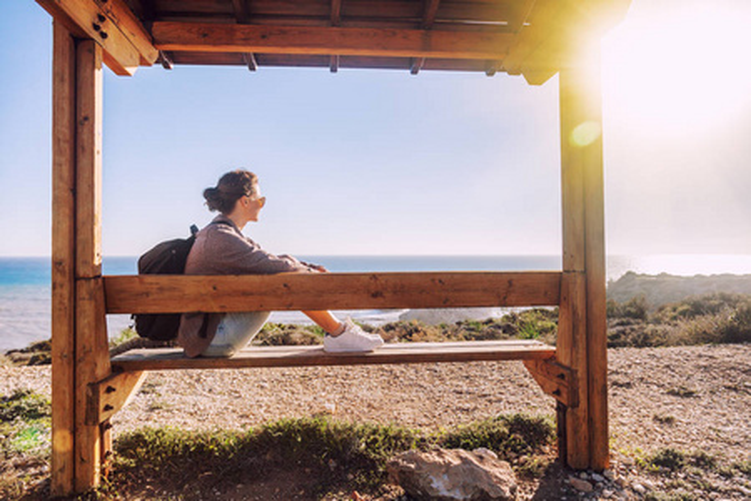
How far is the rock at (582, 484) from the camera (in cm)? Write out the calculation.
Edges: (568, 481), (592, 488)
Physical size ≈ 16.7 cm
Size in pixels = sqrt((592 - 568)^2 + (488 - 481)^2) = 25 px
Focal length ≈ 410 px
Depth = focal length * physical size / size in pixels = 410 * 16.7 / 25 = 273.9 cm
